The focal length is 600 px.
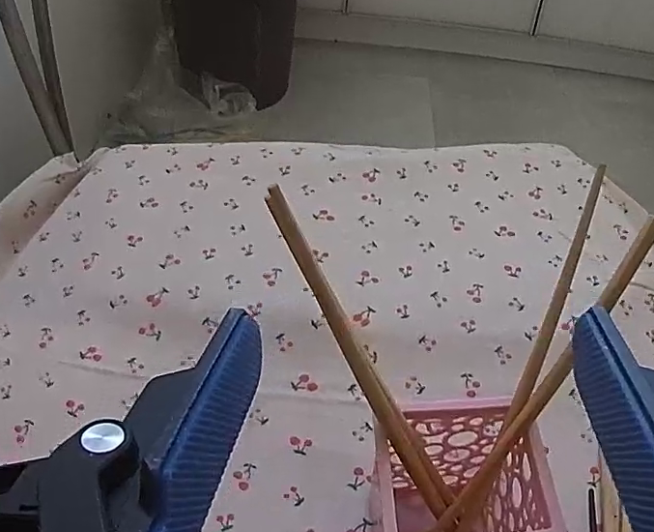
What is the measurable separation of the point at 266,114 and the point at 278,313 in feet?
2.281

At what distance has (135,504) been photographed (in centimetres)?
7.9

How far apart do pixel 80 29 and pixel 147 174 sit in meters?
0.451

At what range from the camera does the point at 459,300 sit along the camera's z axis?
1.413 feet

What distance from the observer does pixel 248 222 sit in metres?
0.481

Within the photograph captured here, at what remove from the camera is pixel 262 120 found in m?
1.027

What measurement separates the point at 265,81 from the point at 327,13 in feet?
0.904

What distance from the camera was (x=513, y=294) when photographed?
0.434 m

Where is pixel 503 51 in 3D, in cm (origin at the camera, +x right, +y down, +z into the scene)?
(37.7, -45.8, 118.5)

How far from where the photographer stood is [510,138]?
1.033 metres

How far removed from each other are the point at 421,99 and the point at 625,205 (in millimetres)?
630

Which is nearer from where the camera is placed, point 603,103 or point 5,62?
point 5,62

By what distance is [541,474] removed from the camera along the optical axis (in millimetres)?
245

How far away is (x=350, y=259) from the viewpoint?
0.456 m

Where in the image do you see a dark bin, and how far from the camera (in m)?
(234, 5), 0.863 m

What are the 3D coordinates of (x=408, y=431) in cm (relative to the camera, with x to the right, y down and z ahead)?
(3.5, 7.7, 26.5)

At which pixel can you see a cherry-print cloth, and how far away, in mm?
(189,275), 441 mm

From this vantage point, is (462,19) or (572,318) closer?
(572,318)

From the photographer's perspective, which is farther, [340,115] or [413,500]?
[340,115]
